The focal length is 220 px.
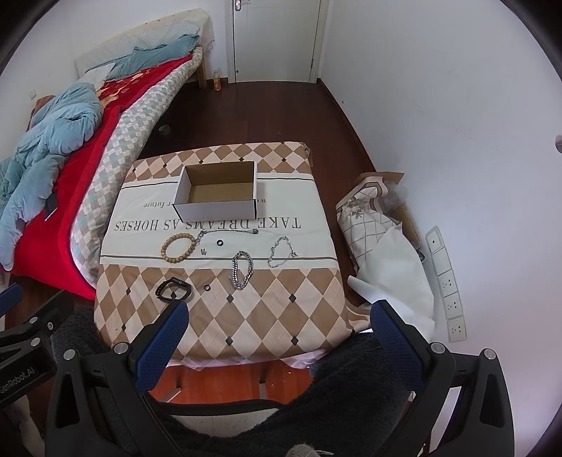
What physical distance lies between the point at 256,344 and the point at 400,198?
2.827 feet

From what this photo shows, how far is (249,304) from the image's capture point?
0.402 meters

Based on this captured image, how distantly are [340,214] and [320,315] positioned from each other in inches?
21.80

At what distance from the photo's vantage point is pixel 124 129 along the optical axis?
0.649 m

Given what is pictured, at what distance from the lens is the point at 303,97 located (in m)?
1.705

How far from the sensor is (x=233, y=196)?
522mm

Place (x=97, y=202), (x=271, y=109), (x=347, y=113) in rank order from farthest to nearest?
(x=271, y=109)
(x=347, y=113)
(x=97, y=202)

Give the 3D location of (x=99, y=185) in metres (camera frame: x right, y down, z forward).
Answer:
(-0.593, -0.176, 0.514)

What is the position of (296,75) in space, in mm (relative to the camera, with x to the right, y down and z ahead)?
(180, -1751, 1829)

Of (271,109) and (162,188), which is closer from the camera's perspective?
(162,188)

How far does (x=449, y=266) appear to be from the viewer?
0.617 metres

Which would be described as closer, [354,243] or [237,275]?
[237,275]

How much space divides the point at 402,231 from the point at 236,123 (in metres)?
1.319

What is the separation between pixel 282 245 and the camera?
466 mm

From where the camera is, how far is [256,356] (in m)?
0.366

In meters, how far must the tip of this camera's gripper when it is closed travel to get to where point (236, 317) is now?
0.294

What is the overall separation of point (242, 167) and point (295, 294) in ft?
1.048

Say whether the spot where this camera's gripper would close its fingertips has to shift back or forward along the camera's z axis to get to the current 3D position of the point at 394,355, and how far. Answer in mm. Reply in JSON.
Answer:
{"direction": "back", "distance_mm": 53}

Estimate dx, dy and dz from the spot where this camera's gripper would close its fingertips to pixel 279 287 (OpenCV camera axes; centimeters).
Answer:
(-0.1, 5.9, 29.3)

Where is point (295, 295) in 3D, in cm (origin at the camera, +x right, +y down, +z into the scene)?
(3.1, 11.1, 41.5)

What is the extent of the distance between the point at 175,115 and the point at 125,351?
201.2 centimetres

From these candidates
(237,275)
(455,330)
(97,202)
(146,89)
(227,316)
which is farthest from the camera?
(146,89)

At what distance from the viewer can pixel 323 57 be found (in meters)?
1.607

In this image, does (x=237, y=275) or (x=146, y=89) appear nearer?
(x=237, y=275)

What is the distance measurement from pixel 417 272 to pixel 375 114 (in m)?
0.925

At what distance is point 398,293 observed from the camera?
66.0 cm

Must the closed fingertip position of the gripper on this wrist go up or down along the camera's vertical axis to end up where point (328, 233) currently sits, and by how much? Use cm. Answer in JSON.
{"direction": "up", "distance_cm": 5.0}
